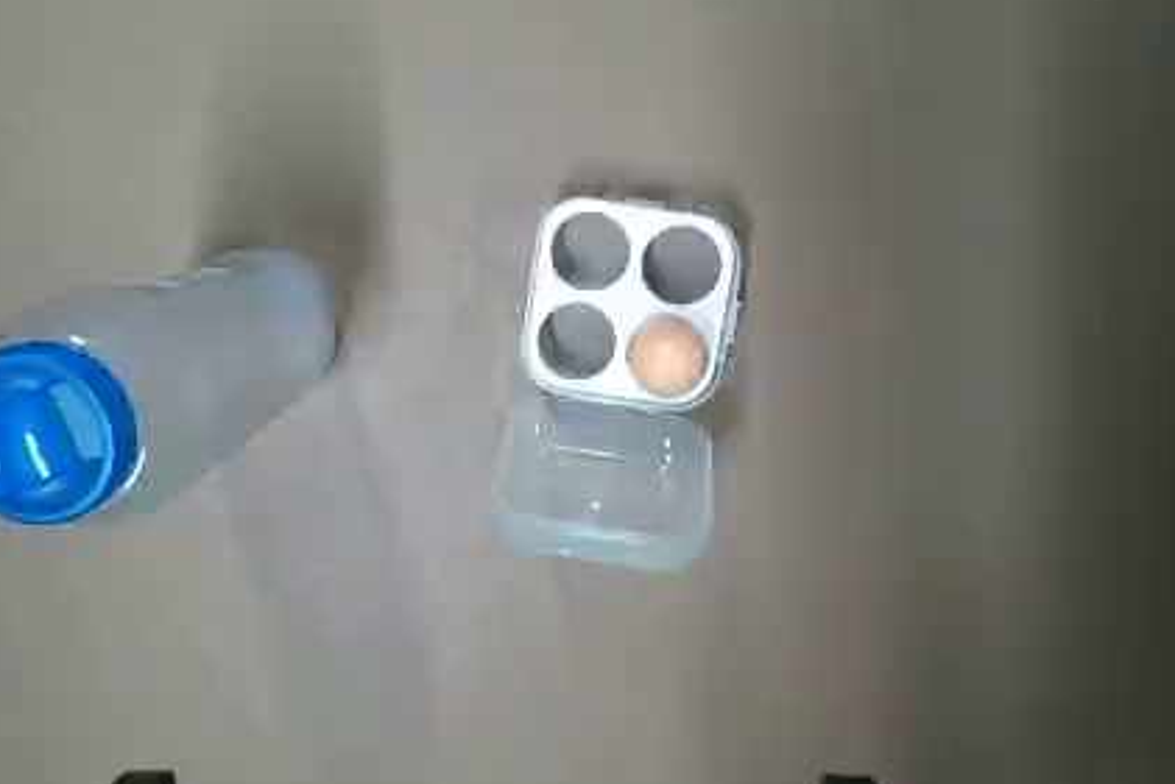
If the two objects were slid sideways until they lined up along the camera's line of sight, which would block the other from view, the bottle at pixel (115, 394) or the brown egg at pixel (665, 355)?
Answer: The bottle.
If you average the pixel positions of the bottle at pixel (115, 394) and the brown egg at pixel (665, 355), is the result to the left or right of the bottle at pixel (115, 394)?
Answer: Right.
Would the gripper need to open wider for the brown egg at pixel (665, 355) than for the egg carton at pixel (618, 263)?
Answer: No.
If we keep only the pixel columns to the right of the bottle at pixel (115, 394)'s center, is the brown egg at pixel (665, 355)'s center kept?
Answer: Yes.
